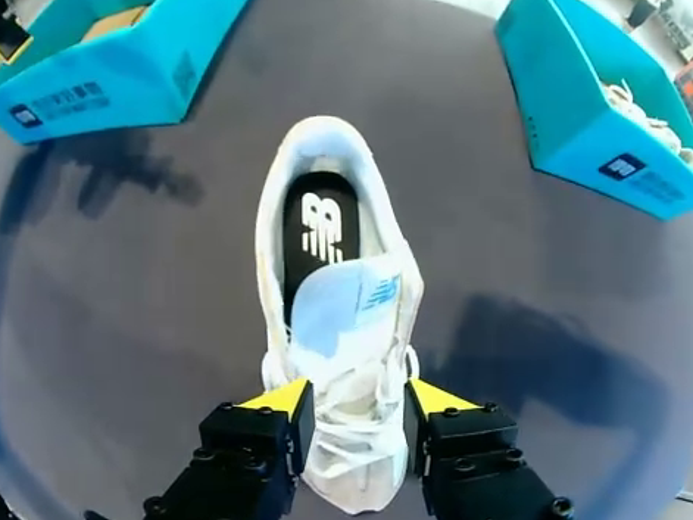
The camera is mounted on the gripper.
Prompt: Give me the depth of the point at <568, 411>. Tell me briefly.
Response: 25.6 centimetres.

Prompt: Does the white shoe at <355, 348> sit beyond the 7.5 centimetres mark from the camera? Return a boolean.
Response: true

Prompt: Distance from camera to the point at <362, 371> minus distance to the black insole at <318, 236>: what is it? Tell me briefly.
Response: Just about -8.8 centimetres.

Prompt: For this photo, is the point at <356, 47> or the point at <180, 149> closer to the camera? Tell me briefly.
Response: Going with the point at <180, 149>.

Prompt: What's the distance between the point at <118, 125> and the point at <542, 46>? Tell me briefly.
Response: Roughly 52.8 centimetres in a straight line.

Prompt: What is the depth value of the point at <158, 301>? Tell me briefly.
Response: Roughly 24.8 centimetres.

